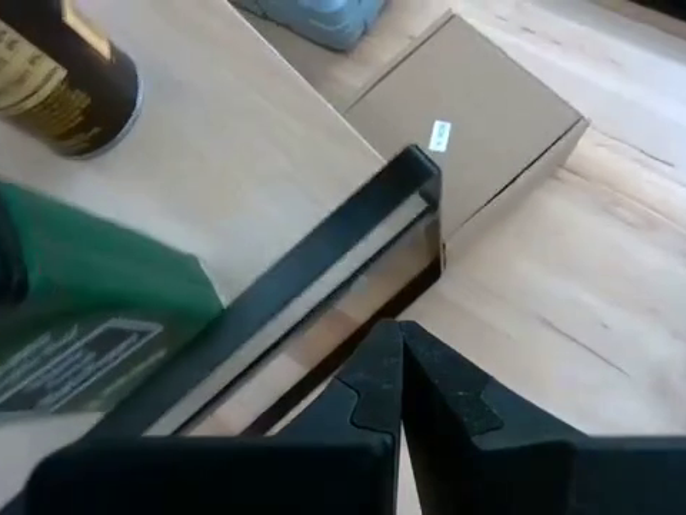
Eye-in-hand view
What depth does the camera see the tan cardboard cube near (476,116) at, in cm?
Maybe 25.2 centimetres.

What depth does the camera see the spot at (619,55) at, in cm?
Maybe 29.4 centimetres.

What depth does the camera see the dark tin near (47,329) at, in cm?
Maybe 10.5 centimetres.

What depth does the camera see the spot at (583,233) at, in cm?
Maybe 27.6 centimetres.

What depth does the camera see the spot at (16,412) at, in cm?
Maybe 12.5 centimetres.

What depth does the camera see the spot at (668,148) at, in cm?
Maybe 27.5 centimetres.

